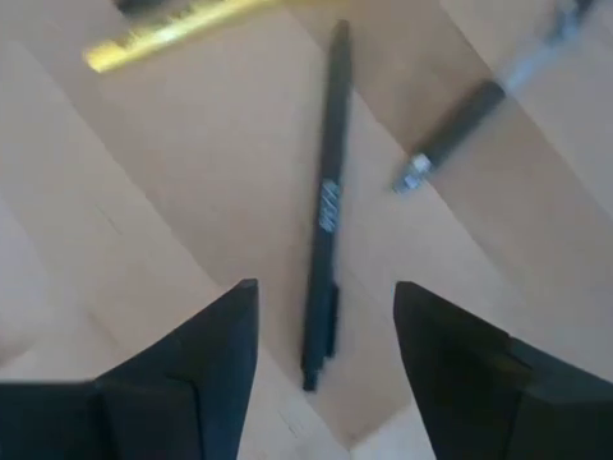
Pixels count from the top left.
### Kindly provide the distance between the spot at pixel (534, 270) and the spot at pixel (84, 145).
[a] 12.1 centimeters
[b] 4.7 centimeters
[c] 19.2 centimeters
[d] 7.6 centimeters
c

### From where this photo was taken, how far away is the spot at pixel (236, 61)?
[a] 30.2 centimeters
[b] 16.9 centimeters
b

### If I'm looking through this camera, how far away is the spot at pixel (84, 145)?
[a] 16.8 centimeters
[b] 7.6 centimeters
a

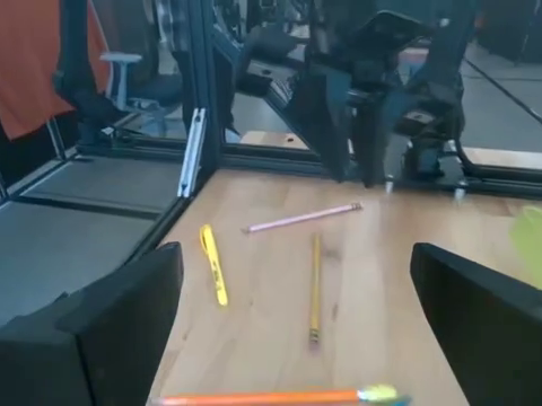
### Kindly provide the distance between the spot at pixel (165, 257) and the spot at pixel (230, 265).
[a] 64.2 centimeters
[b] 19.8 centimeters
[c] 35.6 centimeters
c

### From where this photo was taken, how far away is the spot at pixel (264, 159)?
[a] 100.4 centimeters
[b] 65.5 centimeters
b

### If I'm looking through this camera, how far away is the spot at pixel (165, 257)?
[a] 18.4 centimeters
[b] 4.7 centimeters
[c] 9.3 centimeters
c

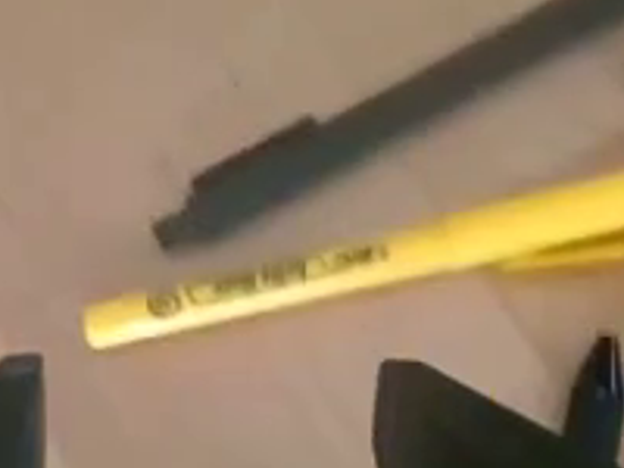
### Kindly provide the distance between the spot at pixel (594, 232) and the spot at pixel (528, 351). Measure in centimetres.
2.7 centimeters

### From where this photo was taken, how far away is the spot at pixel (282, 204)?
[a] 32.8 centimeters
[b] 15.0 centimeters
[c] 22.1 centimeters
c

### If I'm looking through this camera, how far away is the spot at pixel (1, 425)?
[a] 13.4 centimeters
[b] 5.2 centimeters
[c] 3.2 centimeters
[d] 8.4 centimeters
d

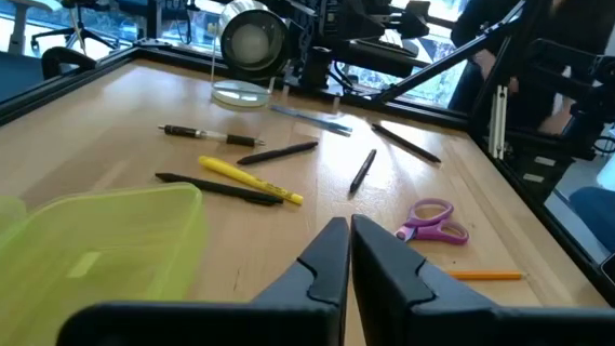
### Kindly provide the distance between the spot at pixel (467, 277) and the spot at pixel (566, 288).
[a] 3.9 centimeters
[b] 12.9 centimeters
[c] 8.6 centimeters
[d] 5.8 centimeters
b

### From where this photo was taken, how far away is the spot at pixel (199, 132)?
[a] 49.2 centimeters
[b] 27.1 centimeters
a

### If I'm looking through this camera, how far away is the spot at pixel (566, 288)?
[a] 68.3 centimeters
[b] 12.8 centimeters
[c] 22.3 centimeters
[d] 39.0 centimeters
d

